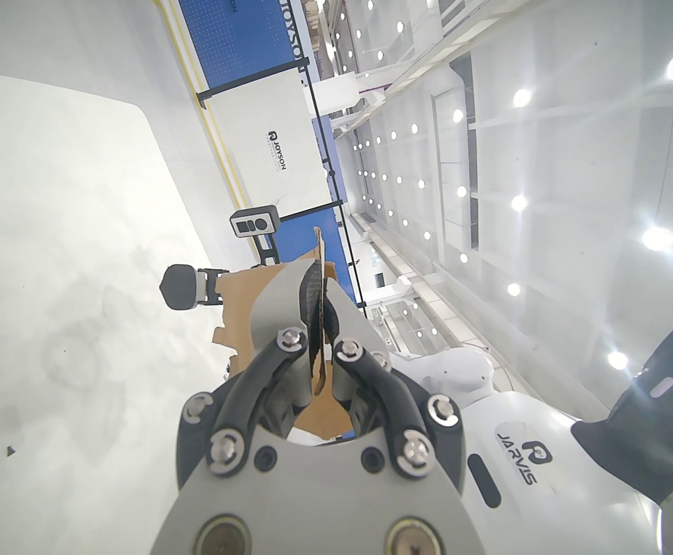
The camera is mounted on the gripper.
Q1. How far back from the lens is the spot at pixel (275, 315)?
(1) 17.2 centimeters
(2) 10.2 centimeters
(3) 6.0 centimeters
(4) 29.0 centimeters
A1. 2

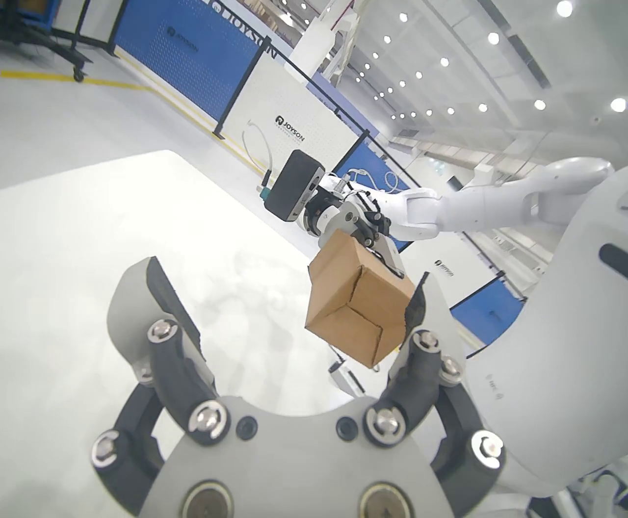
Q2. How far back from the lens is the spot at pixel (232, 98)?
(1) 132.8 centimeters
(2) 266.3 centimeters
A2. 2

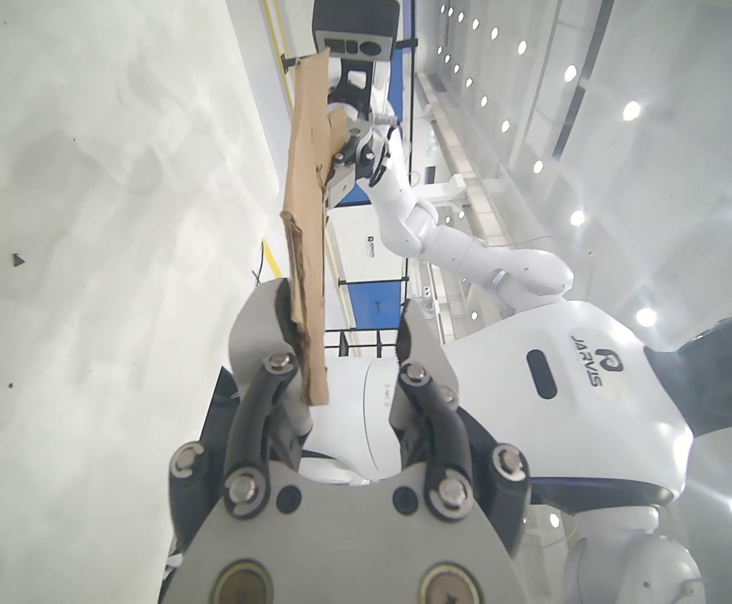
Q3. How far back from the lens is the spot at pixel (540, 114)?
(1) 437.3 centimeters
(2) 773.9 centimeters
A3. 1

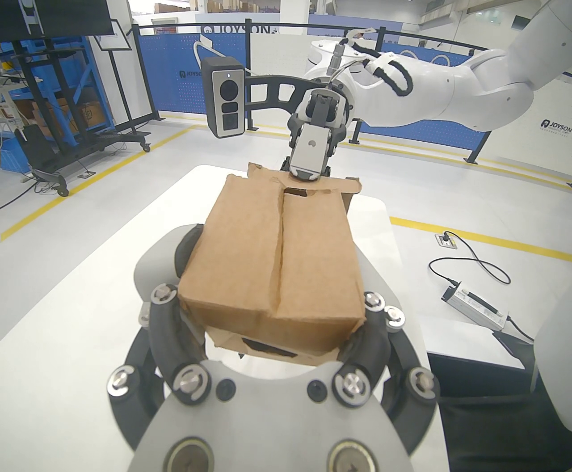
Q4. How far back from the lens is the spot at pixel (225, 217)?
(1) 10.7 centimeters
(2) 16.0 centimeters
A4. 1

